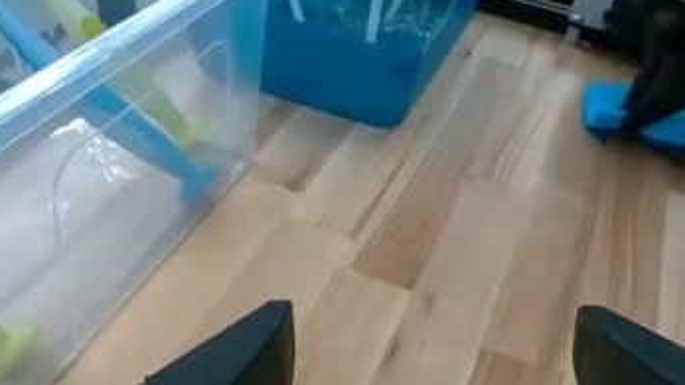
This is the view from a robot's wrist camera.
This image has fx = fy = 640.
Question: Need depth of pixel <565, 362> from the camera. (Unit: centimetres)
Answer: 32.2 centimetres

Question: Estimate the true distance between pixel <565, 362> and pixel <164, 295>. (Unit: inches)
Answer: 8.4 inches

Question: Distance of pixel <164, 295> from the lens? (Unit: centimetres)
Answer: 33.9 centimetres

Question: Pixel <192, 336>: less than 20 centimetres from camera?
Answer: nope

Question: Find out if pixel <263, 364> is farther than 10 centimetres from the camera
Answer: nope

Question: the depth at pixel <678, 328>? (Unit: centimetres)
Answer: 34.4 centimetres

